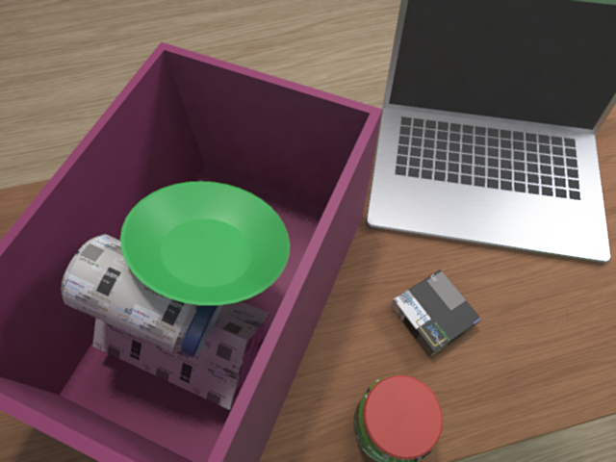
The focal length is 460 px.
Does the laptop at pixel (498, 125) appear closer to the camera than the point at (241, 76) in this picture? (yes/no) no
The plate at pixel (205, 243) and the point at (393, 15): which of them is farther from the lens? the point at (393, 15)
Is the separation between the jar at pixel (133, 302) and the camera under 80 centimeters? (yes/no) yes
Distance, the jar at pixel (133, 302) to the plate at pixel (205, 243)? 8.8 centimeters
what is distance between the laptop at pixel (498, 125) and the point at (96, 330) 63.3 centimeters
